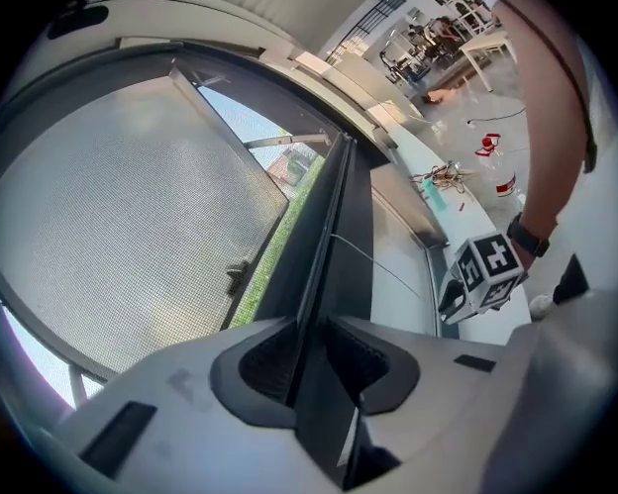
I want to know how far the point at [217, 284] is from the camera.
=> Approximately 38.0 centimeters
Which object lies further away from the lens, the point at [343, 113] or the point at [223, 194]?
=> The point at [223, 194]
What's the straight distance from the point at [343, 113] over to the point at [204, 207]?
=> Approximately 50.5 centimeters
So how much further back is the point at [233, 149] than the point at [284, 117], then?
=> Approximately 8.1 centimeters
